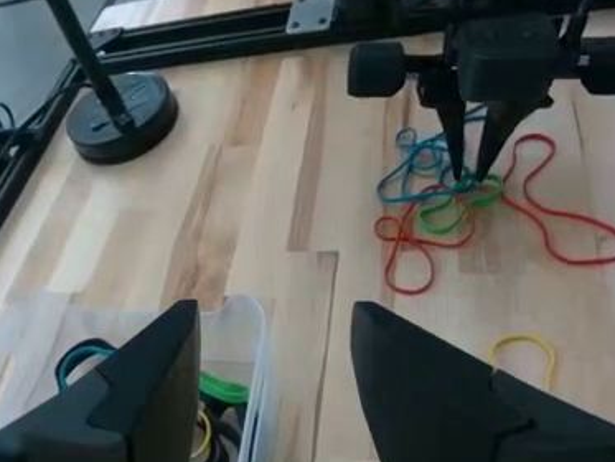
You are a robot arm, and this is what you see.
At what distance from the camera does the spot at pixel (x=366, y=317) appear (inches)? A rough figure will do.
~4in
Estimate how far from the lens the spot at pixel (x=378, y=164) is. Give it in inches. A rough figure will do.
~19in
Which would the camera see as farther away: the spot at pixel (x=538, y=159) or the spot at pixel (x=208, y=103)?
the spot at pixel (x=208, y=103)
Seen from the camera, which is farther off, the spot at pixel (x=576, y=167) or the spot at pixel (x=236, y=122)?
the spot at pixel (x=236, y=122)
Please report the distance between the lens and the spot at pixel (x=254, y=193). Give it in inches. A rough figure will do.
~19in
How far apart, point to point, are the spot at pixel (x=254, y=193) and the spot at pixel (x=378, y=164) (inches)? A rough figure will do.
~4in
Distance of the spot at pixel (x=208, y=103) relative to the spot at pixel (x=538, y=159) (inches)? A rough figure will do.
~13in
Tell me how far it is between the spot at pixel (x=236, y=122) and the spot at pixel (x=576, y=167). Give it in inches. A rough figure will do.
~12in
